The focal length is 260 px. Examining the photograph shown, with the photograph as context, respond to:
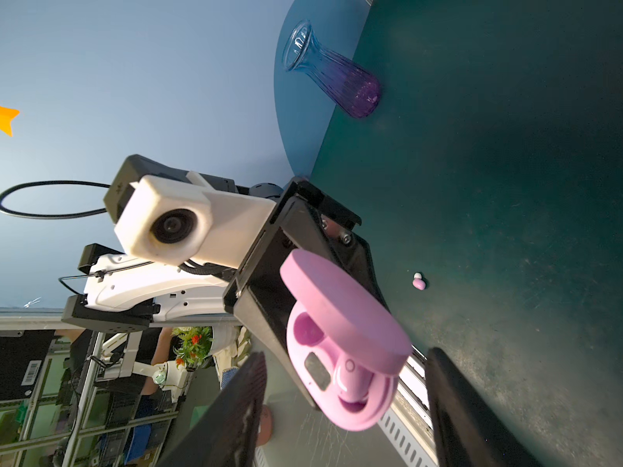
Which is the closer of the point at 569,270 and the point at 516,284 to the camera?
the point at 569,270

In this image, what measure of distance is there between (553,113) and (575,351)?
28.1 cm

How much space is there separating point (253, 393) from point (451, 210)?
0.418 metres

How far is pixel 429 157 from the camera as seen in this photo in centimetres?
46.5

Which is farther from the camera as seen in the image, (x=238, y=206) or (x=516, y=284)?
(x=516, y=284)

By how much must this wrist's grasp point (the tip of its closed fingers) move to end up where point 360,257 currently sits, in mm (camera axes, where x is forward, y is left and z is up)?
(90, -26, 30)

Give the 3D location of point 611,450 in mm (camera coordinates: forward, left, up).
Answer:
(243, -295, -200)

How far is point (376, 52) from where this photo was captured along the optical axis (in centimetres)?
64.7

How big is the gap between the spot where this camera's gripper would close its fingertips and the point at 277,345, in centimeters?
5.4

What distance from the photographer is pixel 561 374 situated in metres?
0.278

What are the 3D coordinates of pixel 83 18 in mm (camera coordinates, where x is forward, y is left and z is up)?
(514, 428, 379)

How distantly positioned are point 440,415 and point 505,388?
337 millimetres

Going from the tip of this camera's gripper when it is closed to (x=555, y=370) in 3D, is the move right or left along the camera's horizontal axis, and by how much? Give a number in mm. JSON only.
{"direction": "right", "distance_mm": 270}

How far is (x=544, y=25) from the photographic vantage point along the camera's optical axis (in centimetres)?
34.0

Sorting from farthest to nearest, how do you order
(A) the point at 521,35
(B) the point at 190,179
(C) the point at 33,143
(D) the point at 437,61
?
1. (C) the point at 33,143
2. (D) the point at 437,61
3. (A) the point at 521,35
4. (B) the point at 190,179

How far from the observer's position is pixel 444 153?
0.441 m

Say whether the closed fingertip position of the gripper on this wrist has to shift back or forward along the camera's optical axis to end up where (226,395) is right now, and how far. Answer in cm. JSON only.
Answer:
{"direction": "back", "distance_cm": 2.1}

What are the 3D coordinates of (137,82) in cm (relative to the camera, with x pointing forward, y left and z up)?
(58.6, 37.2, 30.5)

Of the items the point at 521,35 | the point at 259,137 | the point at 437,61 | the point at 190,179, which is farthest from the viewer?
the point at 259,137

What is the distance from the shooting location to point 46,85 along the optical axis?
1.743 feet

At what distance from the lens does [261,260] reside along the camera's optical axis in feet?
0.555

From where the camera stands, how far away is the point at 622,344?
24.4cm

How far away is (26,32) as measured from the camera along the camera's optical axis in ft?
1.625

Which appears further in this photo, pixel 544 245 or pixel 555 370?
pixel 544 245

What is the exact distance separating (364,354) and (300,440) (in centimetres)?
65.6

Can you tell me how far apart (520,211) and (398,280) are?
217 millimetres

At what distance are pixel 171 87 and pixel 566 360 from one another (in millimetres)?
823
